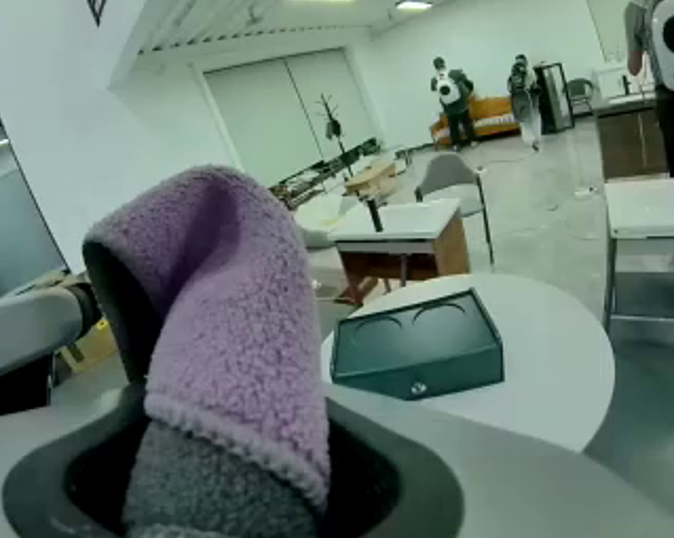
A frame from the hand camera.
From where the picture was taken, the surface at (408,20) is about 15.9ft away.
From where the picture was taken, the surface at (136,3) is about 5.0ft away.
From where the picture was taken, the surface at (358,188) is about 14.6ft away.
From where the picture was taken, the surface at (480,60) is about 15.5ft away.
From where the picture was taken, the surface at (81,201) is about 8.1ft away.
From where the picture was taken, the surface at (381,133) is about 20.2ft away.
